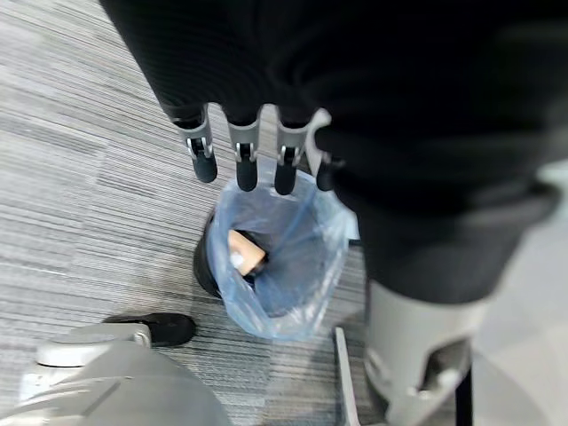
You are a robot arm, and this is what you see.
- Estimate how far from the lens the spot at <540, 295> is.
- ~695 millimetres
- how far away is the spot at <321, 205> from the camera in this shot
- ~432 millimetres
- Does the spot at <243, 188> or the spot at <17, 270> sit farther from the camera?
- the spot at <17, 270>
